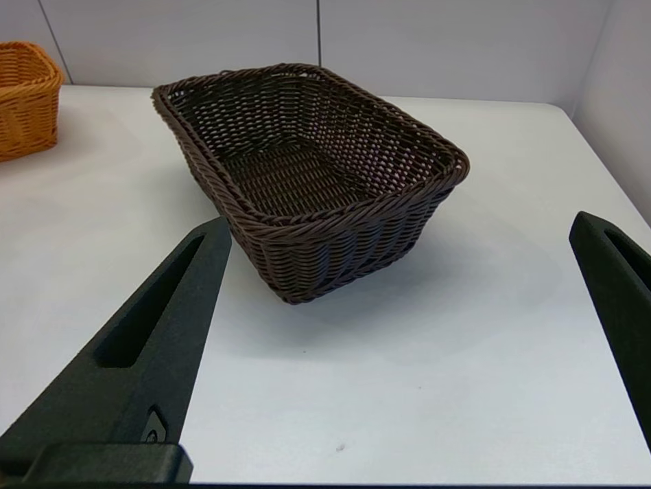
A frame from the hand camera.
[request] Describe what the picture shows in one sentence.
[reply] A dark brown woven basket sits on a white table between two black gripper fingers, with part of an orange-brown woven basket at the left edge.
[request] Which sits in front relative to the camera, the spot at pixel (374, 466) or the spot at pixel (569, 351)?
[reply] the spot at pixel (374, 466)
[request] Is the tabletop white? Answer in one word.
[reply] Yes
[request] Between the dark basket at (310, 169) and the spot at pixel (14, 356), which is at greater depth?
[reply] the dark basket at (310, 169)
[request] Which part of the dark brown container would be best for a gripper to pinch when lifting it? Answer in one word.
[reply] Rim
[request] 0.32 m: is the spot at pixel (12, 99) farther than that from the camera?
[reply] yes
